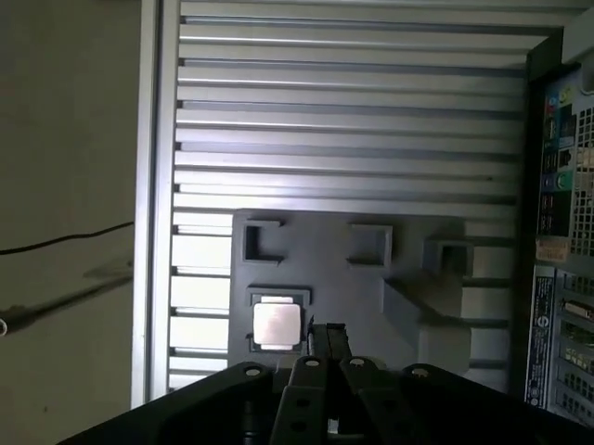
> How far is the point at x=286, y=84 from where the picture was taken? [cm] Digits only.
34.4
> distance from the cpu at pixel x=277, y=324 to the point at x=4, y=88? [cm] Digits only.
135.0
> Distance between the point at x=395, y=222 and the point at x=110, y=260 please
[cm] Digits only.
108.5
> The point at x=200, y=190 is how far from the point at x=286, y=84? [cm] Digits only.
12.9
